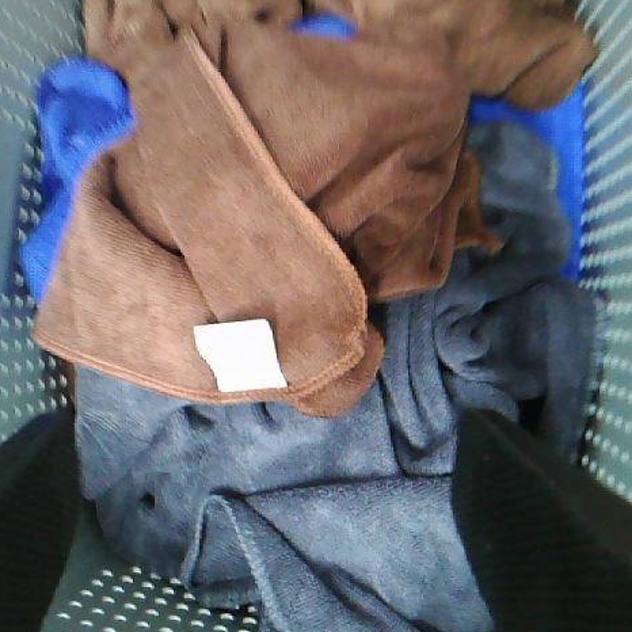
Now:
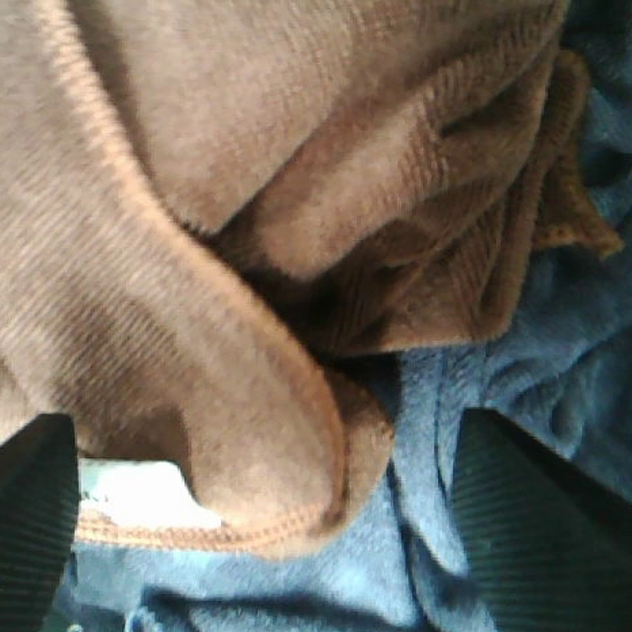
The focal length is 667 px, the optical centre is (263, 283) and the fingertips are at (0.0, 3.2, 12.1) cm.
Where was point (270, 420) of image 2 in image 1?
[323, 304]
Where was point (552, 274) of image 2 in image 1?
[467, 263]
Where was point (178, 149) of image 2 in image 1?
[292, 160]
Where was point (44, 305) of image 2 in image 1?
[216, 234]
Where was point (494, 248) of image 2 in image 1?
[435, 239]
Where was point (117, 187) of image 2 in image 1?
[265, 174]
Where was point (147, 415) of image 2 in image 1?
[257, 304]
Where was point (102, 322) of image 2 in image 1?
[244, 245]
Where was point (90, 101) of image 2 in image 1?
[253, 140]
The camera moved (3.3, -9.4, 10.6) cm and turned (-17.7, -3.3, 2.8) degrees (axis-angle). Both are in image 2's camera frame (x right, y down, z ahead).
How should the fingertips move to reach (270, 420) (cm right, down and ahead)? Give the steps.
Same point in image 1: (323, 304)
Lens distortion: small
With the camera's turn undone = (323, 304) rotated by (17.7, 3.3, -2.8) degrees = (361, 88)
Disparity in y = 88 - 420 = -332 px
Pixels from centre = 88 - 283 = -195 px
Depth = (focal length * move down - pixels from centre * move ahead) / disparity = (667 * (-9.4) - (-195) * 10.6) / (-332) = (-6269.8 - (-2067)) / (-332) = -4202.8 / (-332) = 12.7 cm
Right of the camera = (x - centre x) * depth / focal length = (270 - 263) * 12.7 / 667 = 0.1 cm
Down from the camera = (y - centre y) * depth / focal length = (420 - 283) * 12.7 / 667 = 2.6 cm
Offset = (right, down, depth) - fingertips = (0.1, 2.6, 12.7) - (0.0, 3.2, 12.1) = (0.1, -0.6, 0.6) cm
Between the fingers? maybe
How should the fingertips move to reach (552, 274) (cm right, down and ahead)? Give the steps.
Same point in image 1: (467, 263)
Lens distortion: small
With the camera's turn undone = (467, 263) rotated by (17.7, 3.3, -2.8) degrees = (518, 33)
Disparity in y = 33 - 274 = -241 px
Pixels from centre = 33 - 283 = -250 px
Depth = (focal length * move down - pixels from centre * move ahead) / disparity = (667 * (-9.4) - (-250) * 10.6) / (-241) = (-6269.8 - (-2650)) / (-241) = -3619.8 / (-241) = 15.0 cm
Right of the camera = (x - centre x) * depth / focal length = (552 - 263) * 15.0 / 667 = 6.5 cm
Down from the camera = (y - centre y) * depth / focal length = (274 - 283) * 15.0 / 667 = -0.2 cm
Offset = (right, down, depth) - fingertips = (6.5, -0.2, 15.0) - (0.0, 3.2, 12.1) = (6.5, -3.4, 2.9) cm
Between the fingers? no
